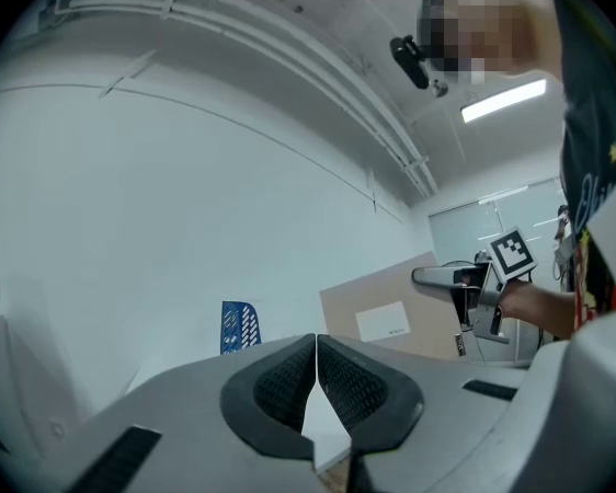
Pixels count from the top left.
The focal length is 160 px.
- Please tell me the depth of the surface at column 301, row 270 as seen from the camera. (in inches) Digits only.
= 37.6
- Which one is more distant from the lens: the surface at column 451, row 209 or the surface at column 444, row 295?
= surface at column 451, row 209
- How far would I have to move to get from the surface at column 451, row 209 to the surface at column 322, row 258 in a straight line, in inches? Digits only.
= 94.1
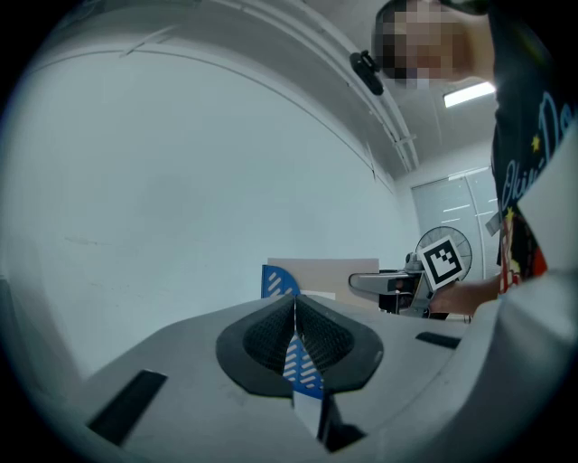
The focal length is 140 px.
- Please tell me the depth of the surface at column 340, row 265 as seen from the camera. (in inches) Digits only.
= 9.7
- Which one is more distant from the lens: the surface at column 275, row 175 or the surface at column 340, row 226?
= surface at column 340, row 226
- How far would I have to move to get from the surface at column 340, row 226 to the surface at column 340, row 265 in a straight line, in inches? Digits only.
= 24.2
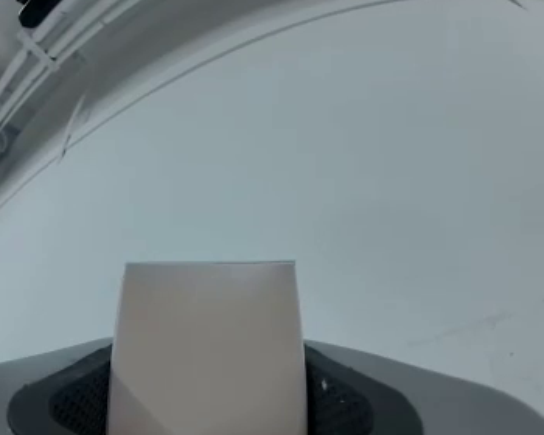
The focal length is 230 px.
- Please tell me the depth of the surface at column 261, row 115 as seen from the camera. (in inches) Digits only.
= 24.1
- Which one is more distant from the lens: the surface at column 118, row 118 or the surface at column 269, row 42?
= surface at column 118, row 118
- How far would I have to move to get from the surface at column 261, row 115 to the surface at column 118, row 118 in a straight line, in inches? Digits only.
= 29.2
